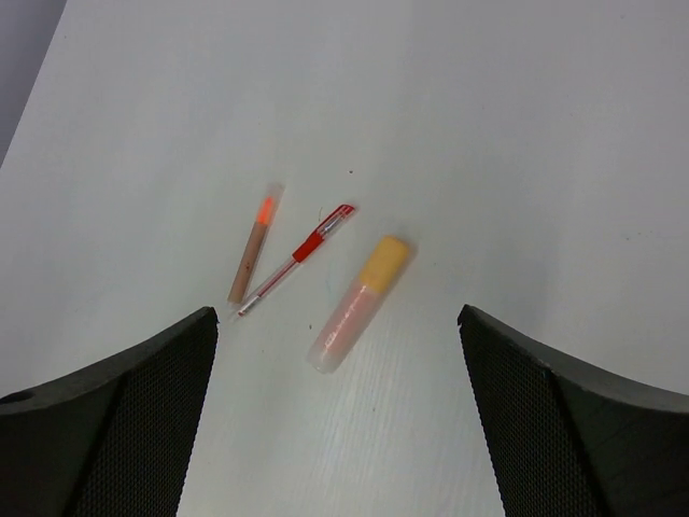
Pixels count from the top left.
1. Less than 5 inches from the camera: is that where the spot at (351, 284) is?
No.
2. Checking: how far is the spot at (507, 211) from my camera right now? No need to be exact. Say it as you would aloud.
Twelve inches.
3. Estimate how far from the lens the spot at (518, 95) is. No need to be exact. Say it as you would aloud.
Thirteen inches.
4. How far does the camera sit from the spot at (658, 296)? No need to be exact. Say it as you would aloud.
Ten inches.
